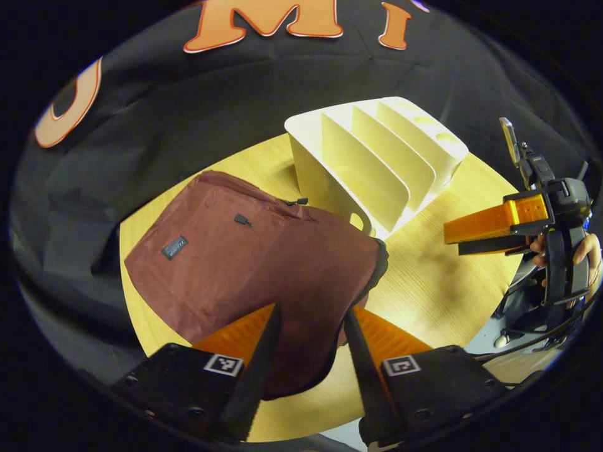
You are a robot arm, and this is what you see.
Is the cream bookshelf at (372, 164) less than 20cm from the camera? no
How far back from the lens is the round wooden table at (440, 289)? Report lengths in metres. 0.302m
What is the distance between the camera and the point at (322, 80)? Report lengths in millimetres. 438mm
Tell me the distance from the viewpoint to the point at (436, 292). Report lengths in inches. 11.8in
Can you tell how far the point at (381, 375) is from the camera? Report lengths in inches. 2.2in
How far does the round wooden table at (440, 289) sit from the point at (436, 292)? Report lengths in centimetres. 1.3cm
